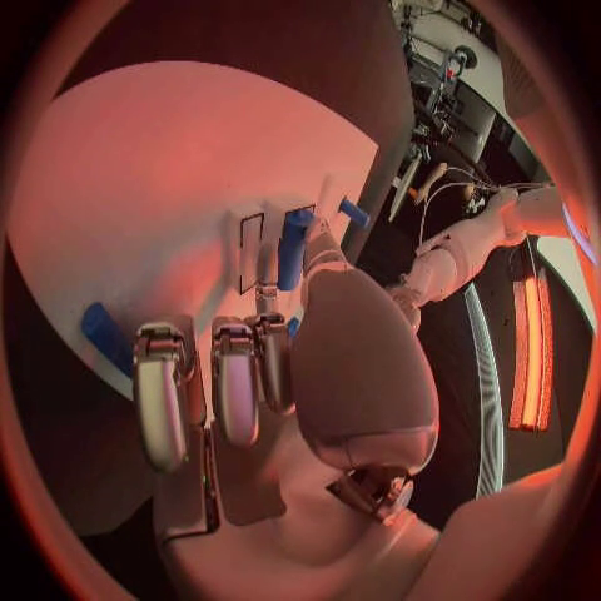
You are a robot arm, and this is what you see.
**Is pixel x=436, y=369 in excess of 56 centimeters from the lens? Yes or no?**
Yes

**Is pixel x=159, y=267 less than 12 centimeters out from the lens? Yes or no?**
Yes

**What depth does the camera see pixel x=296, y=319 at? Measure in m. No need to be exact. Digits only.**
0.35

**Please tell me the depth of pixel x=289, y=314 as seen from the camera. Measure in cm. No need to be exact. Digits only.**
32

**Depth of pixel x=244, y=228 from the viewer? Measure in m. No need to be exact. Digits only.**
0.10

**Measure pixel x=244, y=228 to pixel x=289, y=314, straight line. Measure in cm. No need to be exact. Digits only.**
23

